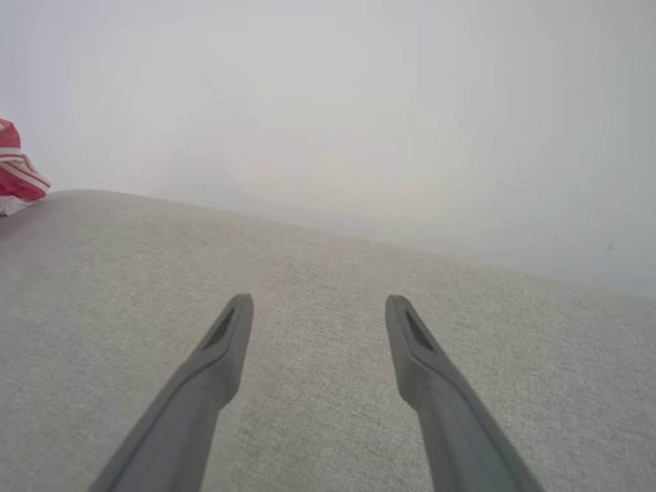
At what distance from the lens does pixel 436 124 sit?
1.474 feet

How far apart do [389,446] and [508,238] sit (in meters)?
0.41

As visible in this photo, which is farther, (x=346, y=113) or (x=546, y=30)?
(x=346, y=113)

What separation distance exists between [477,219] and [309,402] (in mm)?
401

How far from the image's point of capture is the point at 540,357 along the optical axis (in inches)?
8.61

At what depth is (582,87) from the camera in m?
0.38

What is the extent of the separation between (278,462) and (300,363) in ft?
0.19

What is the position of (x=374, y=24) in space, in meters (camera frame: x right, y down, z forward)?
(0.057, -0.272, 0.412)

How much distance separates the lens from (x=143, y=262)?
309 mm

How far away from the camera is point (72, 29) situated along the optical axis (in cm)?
55.7

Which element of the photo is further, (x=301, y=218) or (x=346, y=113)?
(x=301, y=218)

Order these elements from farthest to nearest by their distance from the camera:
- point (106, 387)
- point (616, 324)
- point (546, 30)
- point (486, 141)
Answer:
point (486, 141) > point (546, 30) > point (616, 324) > point (106, 387)

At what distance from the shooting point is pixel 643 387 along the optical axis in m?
0.20

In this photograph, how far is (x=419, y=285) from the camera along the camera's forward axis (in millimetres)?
283

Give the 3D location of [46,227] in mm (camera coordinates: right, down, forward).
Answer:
(-339, -23, 388)

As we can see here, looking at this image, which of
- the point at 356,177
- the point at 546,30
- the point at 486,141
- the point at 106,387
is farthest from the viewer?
the point at 356,177

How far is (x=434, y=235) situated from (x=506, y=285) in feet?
0.81

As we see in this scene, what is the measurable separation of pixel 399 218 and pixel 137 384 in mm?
427

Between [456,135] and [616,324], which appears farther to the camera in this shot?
[456,135]

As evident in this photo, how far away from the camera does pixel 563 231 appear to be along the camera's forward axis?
46.2 cm

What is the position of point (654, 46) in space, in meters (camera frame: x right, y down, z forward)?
(0.333, -0.203, 0.336)

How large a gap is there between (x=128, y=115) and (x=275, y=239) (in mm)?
480

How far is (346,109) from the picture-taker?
47.8 centimetres
